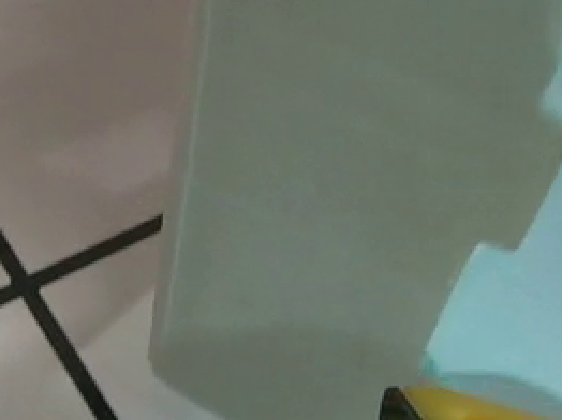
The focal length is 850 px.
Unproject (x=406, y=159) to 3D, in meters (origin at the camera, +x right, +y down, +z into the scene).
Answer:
(0.014, -0.006, 0.099)

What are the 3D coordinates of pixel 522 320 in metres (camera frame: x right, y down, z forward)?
(0.056, 0.025, 0.211)

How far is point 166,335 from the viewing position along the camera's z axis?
5.69 inches

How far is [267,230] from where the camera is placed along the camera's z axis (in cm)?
11.6

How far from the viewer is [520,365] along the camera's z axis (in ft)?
0.67

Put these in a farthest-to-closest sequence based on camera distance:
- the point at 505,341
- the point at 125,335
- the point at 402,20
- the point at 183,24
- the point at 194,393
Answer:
the point at 183,24
the point at 505,341
the point at 125,335
the point at 194,393
the point at 402,20

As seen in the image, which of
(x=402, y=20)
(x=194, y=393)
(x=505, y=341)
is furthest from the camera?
(x=505, y=341)

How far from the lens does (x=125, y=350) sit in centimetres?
17.2

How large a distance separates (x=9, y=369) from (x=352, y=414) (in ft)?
0.23

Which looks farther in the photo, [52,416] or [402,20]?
[52,416]

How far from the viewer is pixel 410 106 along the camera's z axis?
0.307 ft

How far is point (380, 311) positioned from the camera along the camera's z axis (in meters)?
0.12

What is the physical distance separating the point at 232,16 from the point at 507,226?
0.04m

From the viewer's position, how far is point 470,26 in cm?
8.5

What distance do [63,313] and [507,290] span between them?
107 millimetres

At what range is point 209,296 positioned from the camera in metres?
0.13

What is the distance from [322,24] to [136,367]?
0.10 m

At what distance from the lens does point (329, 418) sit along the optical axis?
13.6 cm

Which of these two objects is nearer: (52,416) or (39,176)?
(52,416)

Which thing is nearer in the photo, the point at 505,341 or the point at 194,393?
the point at 194,393

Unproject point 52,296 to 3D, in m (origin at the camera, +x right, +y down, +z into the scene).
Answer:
(-0.047, 0.018, 0.173)

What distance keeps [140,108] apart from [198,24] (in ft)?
0.37

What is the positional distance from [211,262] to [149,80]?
10.1 cm
